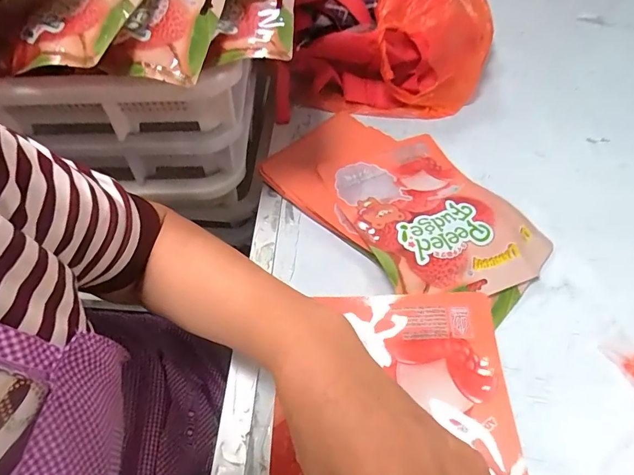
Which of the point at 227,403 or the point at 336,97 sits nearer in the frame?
the point at 227,403

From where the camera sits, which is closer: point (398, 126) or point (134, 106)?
point (134, 106)

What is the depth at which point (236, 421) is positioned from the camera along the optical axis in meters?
0.322

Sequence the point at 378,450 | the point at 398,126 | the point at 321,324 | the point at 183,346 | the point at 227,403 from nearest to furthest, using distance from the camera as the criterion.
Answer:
the point at 378,450 → the point at 321,324 → the point at 227,403 → the point at 183,346 → the point at 398,126

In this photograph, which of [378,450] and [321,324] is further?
[321,324]

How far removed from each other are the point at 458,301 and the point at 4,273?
28.0 centimetres

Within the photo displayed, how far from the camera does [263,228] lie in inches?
17.33

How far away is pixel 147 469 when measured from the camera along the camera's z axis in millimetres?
306

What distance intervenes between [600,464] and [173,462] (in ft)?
1.065

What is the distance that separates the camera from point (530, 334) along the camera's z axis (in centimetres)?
38.1

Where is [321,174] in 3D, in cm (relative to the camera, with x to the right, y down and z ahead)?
(0.6, -7.1, 46.7)

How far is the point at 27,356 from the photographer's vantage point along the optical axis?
0.626 ft

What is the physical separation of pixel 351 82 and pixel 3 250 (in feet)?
1.529

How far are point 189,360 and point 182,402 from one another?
6.8 cm

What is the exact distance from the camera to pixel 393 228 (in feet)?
1.353

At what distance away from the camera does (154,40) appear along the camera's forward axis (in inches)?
12.87

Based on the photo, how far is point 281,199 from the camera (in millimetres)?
461

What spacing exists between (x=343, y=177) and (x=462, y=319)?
0.726 ft

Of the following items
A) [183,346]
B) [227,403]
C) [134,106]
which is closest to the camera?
[227,403]

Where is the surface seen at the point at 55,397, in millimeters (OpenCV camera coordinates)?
(-127, 77, 200)

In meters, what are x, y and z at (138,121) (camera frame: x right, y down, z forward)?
(-0.169, -0.110, 0.389)

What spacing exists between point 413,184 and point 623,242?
22.7 centimetres

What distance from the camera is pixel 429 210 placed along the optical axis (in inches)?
16.92
